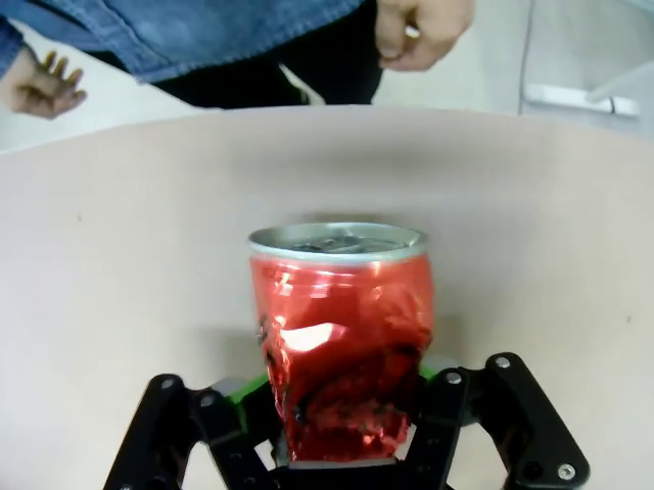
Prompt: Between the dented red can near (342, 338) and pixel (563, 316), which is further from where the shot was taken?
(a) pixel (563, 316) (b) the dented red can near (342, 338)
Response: (a) pixel (563, 316)

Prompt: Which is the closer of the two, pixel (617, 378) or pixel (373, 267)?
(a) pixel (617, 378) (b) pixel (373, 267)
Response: (b) pixel (373, 267)

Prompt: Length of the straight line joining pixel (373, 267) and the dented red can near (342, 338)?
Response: 2.2 cm.

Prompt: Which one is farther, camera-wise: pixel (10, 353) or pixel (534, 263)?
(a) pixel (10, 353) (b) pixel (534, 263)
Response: (a) pixel (10, 353)

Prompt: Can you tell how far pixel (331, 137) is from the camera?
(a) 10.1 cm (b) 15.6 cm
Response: (b) 15.6 cm

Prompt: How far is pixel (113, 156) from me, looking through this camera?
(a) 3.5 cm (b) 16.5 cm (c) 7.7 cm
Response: (b) 16.5 cm

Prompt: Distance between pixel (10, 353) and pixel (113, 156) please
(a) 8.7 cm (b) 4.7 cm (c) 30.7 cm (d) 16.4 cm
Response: (d) 16.4 cm

